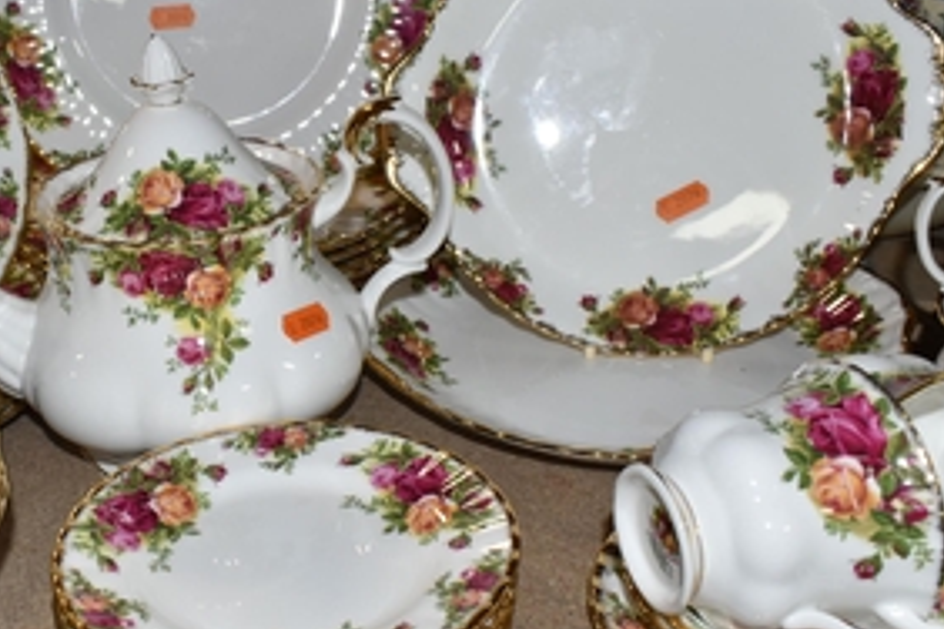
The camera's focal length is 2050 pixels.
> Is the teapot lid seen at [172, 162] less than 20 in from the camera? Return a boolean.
false
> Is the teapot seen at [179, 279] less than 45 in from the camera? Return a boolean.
true
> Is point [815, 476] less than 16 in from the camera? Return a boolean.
false
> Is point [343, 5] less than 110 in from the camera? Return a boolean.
true
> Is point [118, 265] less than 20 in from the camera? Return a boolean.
false
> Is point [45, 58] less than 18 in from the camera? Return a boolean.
false
